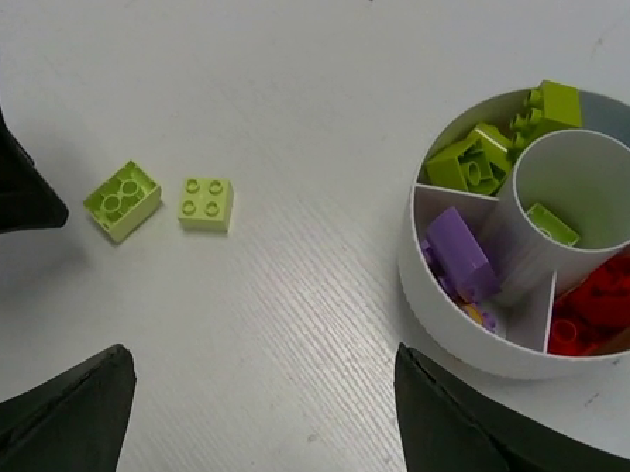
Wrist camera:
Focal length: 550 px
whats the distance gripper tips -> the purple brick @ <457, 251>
Approx. 13.7 cm
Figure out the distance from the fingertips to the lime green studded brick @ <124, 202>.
Approx. 26.7 cm
